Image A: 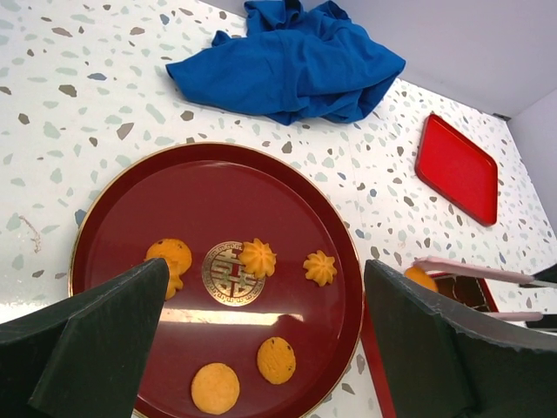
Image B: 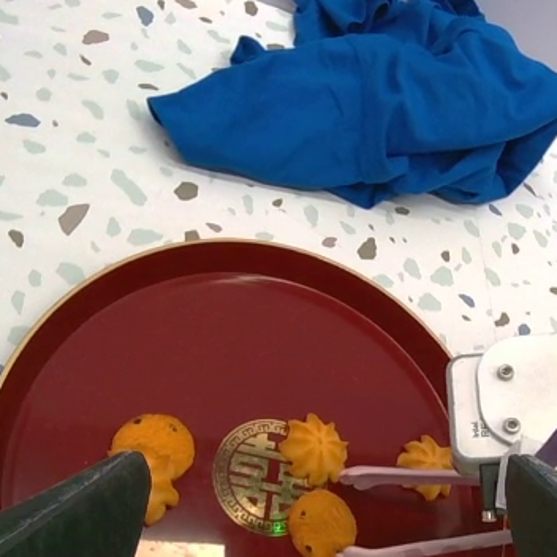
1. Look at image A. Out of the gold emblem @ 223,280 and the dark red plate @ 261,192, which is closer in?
gold emblem
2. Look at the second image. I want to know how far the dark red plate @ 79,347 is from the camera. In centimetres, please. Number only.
34.7
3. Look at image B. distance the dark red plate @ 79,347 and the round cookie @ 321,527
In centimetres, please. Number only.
17.2
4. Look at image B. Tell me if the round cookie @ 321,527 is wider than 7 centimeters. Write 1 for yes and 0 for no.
0
